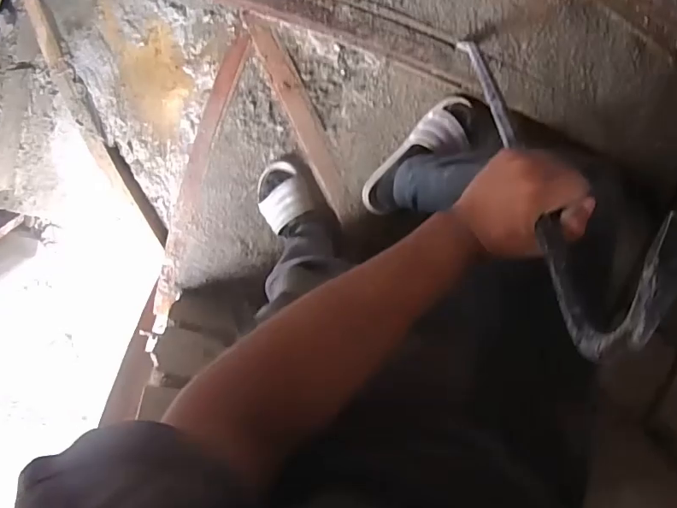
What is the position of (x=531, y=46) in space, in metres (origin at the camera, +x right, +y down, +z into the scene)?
(0.294, -0.352, 0.776)

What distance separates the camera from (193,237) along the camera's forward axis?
4.167ft

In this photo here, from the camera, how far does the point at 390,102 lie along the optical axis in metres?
1.01

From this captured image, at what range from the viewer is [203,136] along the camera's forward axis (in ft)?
3.85

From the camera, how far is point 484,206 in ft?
1.33

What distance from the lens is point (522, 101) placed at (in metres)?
0.81

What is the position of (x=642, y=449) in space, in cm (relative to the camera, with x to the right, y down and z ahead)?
(55.6, 35.6, 80.3)

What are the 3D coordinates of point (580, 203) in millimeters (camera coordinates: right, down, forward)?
(180, -42, 368)

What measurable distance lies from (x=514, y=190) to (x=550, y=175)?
3.0 cm

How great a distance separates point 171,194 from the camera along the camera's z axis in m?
1.45

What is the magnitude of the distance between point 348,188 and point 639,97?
587 millimetres

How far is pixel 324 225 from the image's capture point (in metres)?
1.17

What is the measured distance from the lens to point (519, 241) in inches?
14.75

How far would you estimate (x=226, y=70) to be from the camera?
3.692ft
